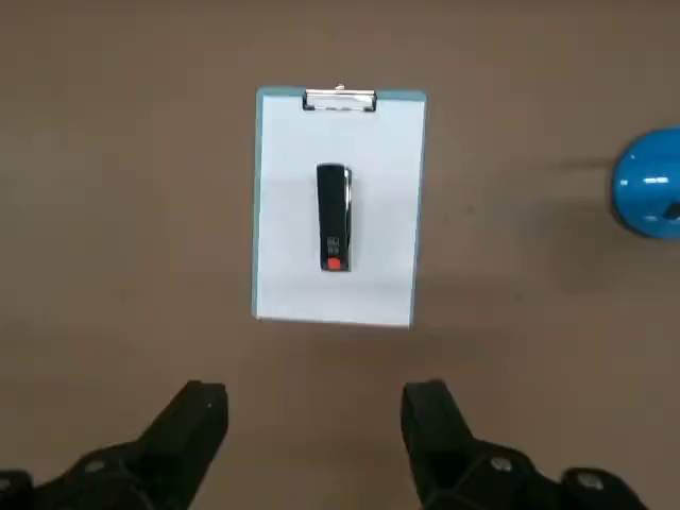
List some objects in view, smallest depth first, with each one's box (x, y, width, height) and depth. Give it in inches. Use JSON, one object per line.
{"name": "black stapler", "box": [317, 164, 35, 107], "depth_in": 18.7}
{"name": "blue round object", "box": [612, 128, 68, 111], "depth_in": 19.6}
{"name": "clipboard with white paper", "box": [252, 86, 175, 240], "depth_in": 20.9}

